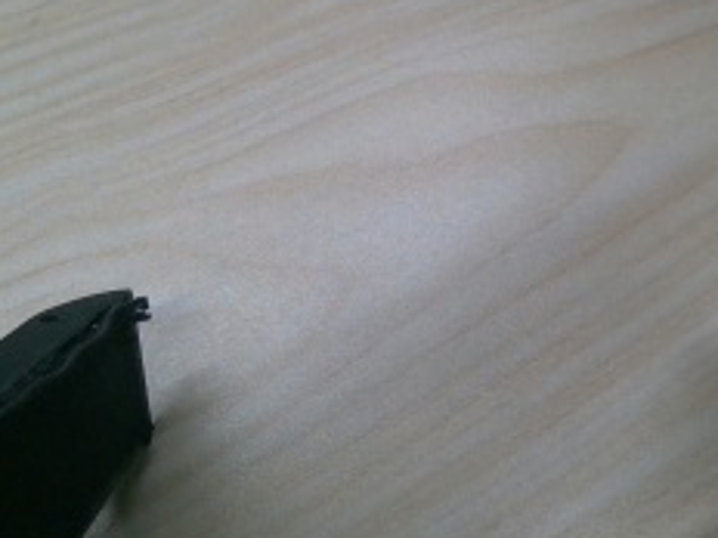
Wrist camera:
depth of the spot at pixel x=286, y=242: 0.117 metres
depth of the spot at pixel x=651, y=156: 0.119 metres
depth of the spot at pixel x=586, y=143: 0.122 metres
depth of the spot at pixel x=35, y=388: 0.068 metres
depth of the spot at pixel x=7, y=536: 0.063 metres
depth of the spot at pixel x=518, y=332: 0.106 metres
